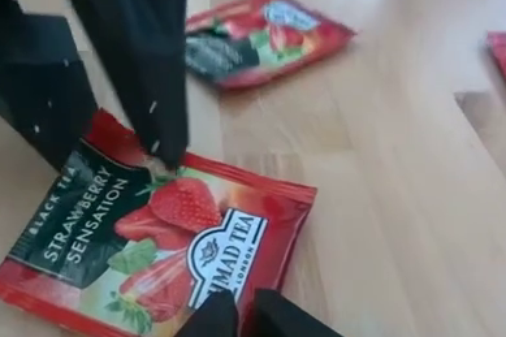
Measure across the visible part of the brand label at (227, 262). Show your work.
Actual size: about 1.9 cm
Endpoints: (188, 249), (250, 270)
Size in pixels = sqrt((250 - 188)^2 + (270 - 249)^2) = 65 px
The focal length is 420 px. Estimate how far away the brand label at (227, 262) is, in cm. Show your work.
Depth = focal length * actual size / size in pixels = 420 * 1.9 / 65 = 12.3 cm
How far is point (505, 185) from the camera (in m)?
0.150
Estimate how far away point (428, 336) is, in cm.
11.9
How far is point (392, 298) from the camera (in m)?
0.126
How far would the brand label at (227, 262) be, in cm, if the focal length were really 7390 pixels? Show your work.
Depth = focal length * actual size / size in pixels = 7390 * 1.9 / 65 = 216.0 cm
